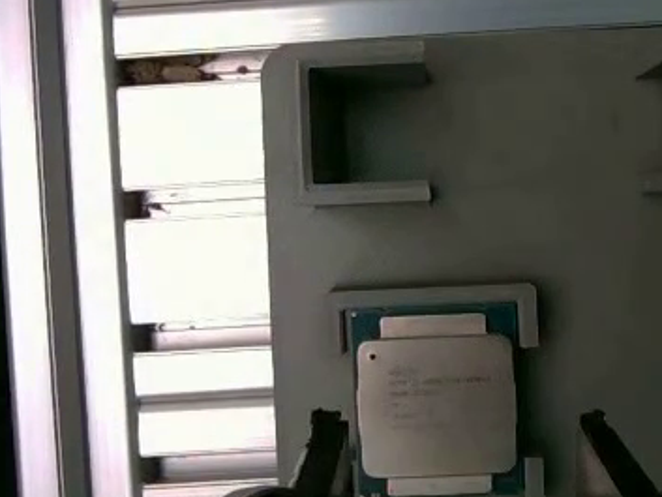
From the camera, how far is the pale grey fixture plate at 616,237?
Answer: 206 mm.
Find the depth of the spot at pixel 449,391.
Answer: 200 mm.
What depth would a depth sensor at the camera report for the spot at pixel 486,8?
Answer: 212 mm.
